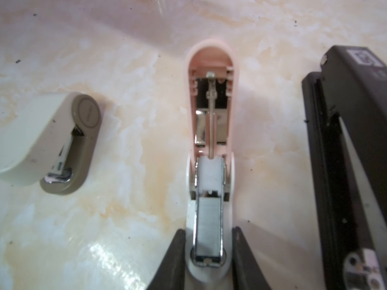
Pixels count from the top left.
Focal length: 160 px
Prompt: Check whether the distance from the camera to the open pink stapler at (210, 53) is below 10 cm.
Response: yes

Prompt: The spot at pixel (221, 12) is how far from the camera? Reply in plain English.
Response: The image puts the spot at pixel (221, 12) at a depth of 17.8 cm.

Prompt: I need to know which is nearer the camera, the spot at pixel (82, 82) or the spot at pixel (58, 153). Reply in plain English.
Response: Comparing the spot at pixel (82, 82) and the spot at pixel (58, 153), the smaller distance from the camera belongs to the spot at pixel (58, 153).

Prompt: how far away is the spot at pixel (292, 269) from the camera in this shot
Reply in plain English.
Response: From where the picture was taken, the spot at pixel (292, 269) is about 8.7 cm away.

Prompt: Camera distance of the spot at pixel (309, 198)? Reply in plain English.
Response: The camera's distance to the spot at pixel (309, 198) comes out to 9.9 cm.

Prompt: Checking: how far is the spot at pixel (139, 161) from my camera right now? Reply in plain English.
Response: The camera depth at the spot at pixel (139, 161) is 12.3 cm.

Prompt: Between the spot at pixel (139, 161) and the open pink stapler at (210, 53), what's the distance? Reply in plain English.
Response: Measured in 3D, the distance from the spot at pixel (139, 161) to the open pink stapler at (210, 53) is 8.9 cm.

